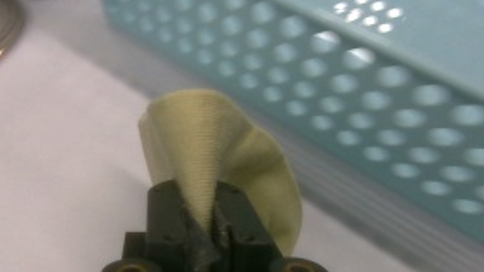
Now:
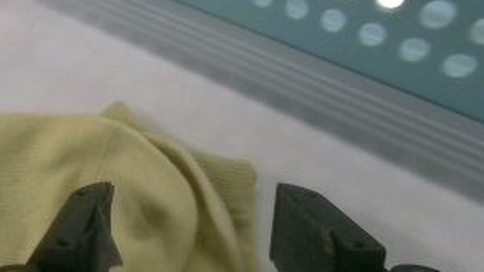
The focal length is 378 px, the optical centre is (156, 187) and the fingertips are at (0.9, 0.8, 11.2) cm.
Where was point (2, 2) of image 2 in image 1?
[34, 39]
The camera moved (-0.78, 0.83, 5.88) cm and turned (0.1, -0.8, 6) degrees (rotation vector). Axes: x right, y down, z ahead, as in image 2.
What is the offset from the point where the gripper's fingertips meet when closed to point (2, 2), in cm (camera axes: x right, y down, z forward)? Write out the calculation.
Match in image 1: (34, 39)
Lens distortion: small
Without the rotation = (34, 39) rotated by (-0.1, 0.8, -6) degrees = (25, 54)
Shift in y = 54 - 2 = 52 px
Pixels from centre = 54 - 187 = -133 px
Depth = (focal length * move down - pixels from centre * move ahead) / shift = (378 * 0.83 - (-133) * 5.88) / 52 = (313.74 - (-782.04)) / 52 = 1095.78 / 52 = 21.1 cm
Right of the camera = (x - centre x) * depth / focal length = (2 - 156) * 21.1 / 378 = -8.6 cm
Down from the camera = (y - centre y) * depth / focal length = (2 - 187) * 21.1 / 378 = -10.3 cm
From the fingertips = (right, down, depth) - fingertips = (-8.6, -10.3, 21.1) - (0.9, 0.8, 11.2) = (-9.5, -11.1, 9.9) cm
Is that point where the fingertips would close? no
